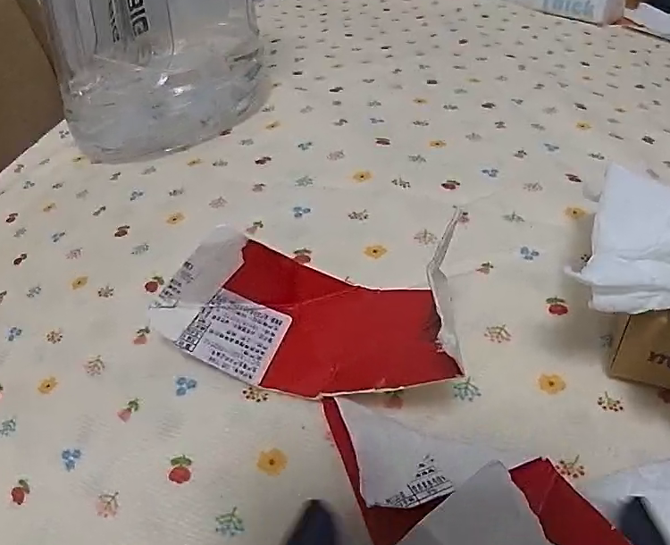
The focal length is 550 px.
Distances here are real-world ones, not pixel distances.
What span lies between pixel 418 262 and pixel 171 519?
116mm

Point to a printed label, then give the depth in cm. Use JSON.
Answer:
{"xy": [237, 335], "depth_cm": 16.8}

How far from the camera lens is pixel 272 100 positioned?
31.1cm

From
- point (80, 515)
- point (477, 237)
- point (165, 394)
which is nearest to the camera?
point (80, 515)

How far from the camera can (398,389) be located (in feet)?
0.490

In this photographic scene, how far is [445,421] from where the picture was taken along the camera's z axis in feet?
0.459

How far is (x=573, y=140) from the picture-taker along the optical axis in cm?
25.3

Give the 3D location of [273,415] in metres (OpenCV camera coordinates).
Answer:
(-0.018, 0.039, 0.148)

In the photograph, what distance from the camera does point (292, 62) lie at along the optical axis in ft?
1.193

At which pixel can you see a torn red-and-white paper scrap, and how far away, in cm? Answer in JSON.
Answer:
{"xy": [492, 513], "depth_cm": 9.5}

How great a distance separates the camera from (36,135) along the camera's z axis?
16.47 inches

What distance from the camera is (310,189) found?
232 mm

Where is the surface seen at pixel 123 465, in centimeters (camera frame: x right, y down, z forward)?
(-6.2, 5.0, 14.1)

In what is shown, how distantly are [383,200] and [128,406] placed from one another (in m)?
0.124

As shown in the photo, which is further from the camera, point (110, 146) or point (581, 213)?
point (110, 146)

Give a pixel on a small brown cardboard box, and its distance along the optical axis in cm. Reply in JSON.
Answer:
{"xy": [640, 346], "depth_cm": 13.6}

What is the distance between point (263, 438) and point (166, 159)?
180 mm

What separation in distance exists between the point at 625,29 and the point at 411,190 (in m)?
0.355

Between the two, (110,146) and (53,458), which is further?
(110,146)

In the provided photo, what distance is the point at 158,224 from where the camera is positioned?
22.7cm
